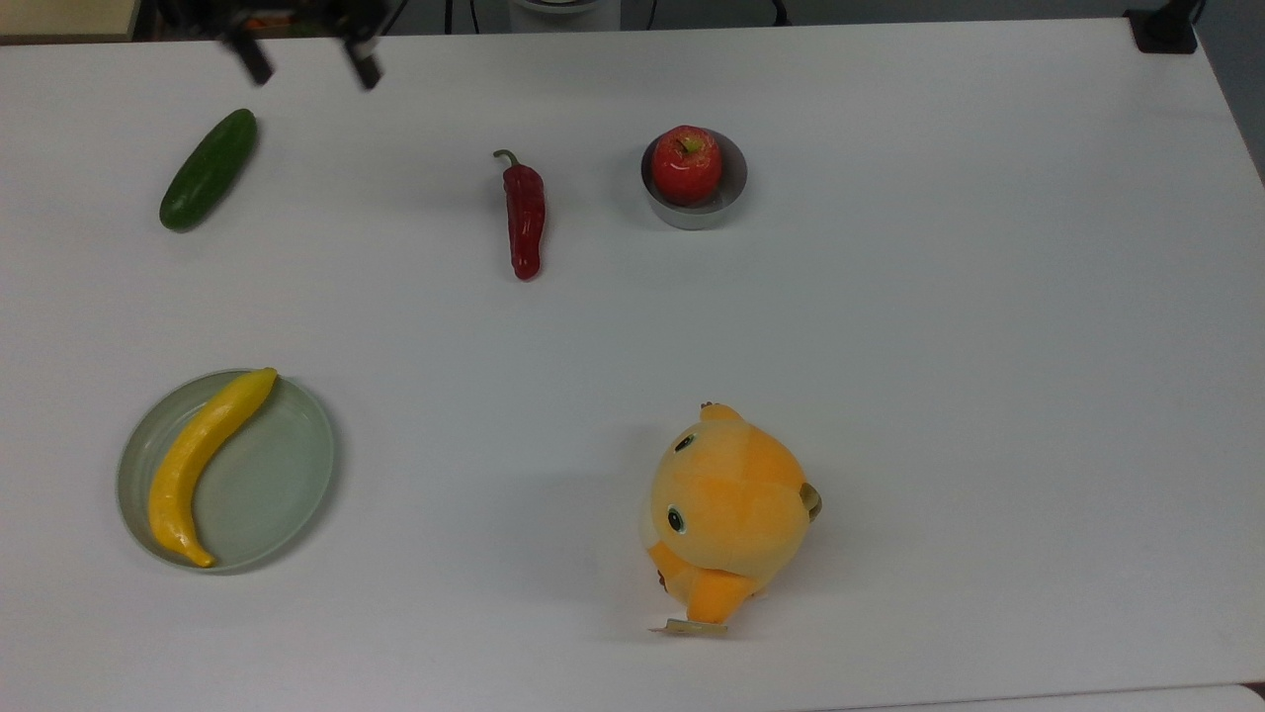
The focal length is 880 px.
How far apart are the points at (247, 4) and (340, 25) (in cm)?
6.8
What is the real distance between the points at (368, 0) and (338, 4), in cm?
2.4
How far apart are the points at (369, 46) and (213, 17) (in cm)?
11.4
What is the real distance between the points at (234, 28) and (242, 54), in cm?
2.1
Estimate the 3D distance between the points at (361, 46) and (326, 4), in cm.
3.3
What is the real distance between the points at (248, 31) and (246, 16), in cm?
1.0
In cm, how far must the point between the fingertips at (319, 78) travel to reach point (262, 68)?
4.4
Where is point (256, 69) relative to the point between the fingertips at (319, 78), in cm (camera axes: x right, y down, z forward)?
-4.5, -0.6, -0.2
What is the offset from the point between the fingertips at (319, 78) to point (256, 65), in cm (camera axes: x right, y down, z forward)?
-4.5, -0.9, -0.2
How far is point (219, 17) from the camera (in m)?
0.601
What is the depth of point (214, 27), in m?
0.617
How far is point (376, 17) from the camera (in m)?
0.577
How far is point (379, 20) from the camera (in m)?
0.578
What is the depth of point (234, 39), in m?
0.621
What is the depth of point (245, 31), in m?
0.625
